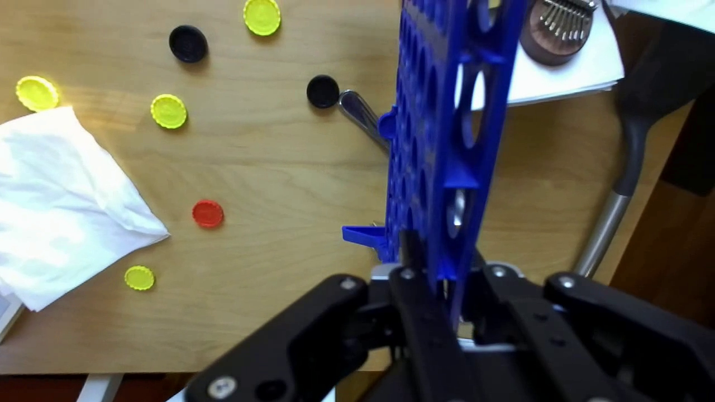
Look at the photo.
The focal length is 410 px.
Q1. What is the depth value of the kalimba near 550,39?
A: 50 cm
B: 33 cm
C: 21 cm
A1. B

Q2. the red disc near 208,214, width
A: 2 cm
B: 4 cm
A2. B

